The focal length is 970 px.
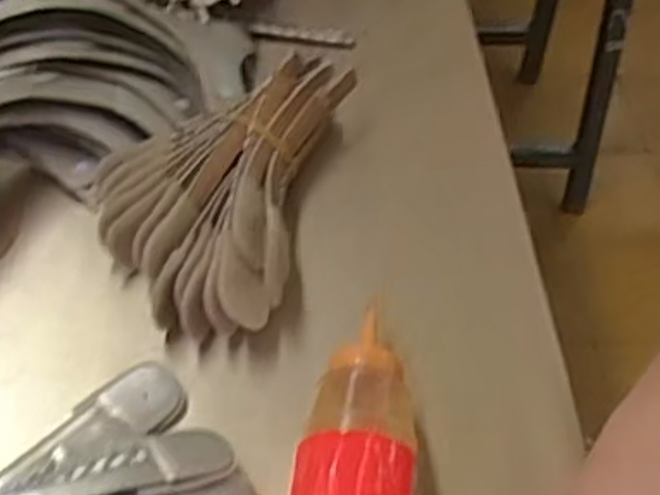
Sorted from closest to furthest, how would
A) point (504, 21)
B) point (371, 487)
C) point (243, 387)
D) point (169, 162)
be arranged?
point (371, 487), point (243, 387), point (169, 162), point (504, 21)

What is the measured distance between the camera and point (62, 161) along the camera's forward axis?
1.686ft

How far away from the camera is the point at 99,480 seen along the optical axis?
0.39m

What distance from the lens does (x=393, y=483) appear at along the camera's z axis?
37.8 centimetres

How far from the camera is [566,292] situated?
55.16 inches

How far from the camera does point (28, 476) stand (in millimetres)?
397

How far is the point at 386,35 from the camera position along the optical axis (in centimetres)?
61.6

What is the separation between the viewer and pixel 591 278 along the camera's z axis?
1.41 metres

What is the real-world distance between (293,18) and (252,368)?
256mm

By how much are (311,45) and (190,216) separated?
18.3cm

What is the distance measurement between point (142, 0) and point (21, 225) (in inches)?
5.87

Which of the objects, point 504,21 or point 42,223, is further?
point 504,21

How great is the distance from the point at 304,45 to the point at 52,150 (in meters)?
0.18

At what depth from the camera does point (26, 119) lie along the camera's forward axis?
1.639 ft

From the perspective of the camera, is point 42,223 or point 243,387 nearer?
point 243,387

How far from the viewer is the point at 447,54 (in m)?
0.61

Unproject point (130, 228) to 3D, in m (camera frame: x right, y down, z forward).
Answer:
(-0.100, -0.009, 0.477)

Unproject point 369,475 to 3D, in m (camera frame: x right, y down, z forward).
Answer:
(0.015, 0.088, 0.376)

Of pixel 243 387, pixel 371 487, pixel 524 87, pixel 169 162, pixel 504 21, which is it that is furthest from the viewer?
pixel 524 87

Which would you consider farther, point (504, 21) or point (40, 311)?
point (504, 21)

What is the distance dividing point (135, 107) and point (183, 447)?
210 millimetres

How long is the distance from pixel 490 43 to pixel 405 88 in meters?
1.12

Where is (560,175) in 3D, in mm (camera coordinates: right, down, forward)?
(354, -112, 1523)
